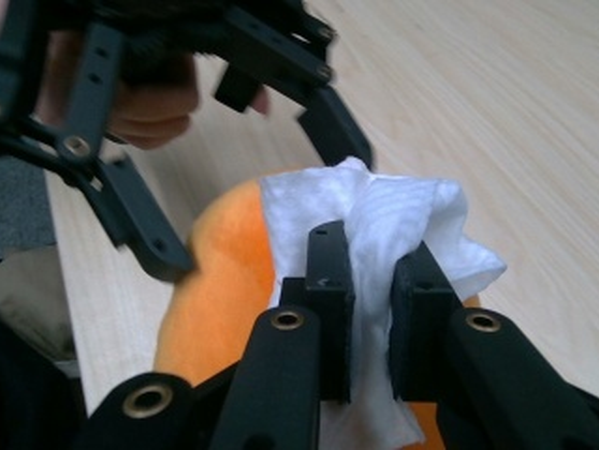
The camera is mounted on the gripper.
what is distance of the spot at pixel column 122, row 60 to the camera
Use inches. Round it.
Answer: About 6 in from the camera.
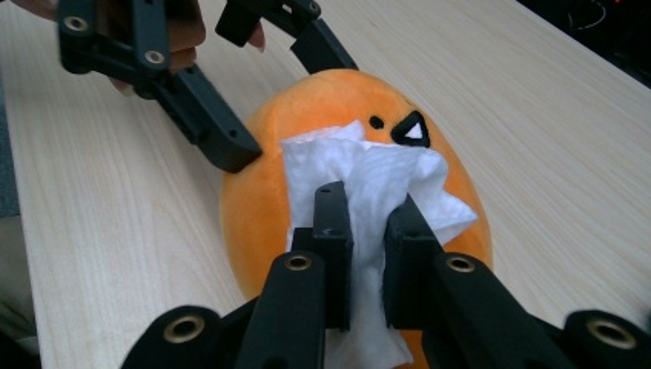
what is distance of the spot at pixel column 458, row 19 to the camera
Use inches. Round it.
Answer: About 17 in from the camera.
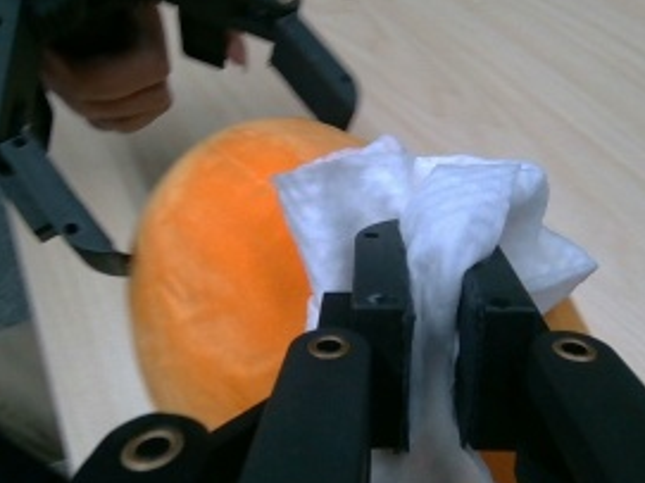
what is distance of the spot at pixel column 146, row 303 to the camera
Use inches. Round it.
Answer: About 5 in from the camera.
